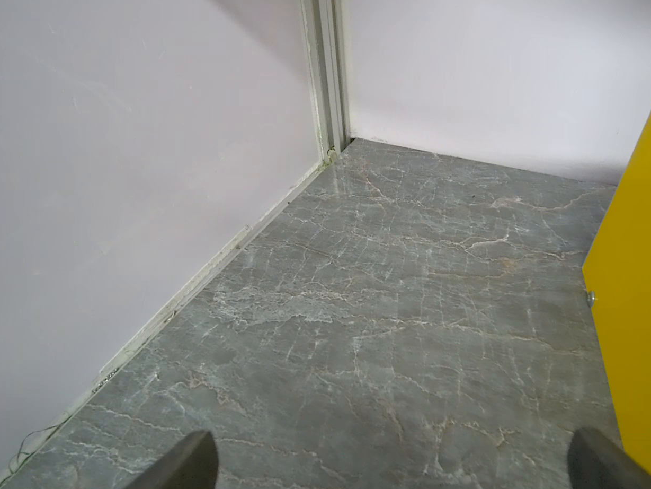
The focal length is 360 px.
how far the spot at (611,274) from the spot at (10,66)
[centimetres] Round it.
Around 38 centimetres
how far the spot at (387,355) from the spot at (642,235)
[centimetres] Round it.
Around 17 centimetres
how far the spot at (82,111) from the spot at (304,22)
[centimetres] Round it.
Around 26 centimetres
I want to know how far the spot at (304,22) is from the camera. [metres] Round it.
Around 0.42 metres
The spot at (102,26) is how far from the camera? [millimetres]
Around 263 millimetres
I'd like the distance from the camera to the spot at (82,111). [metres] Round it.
Around 0.26 metres
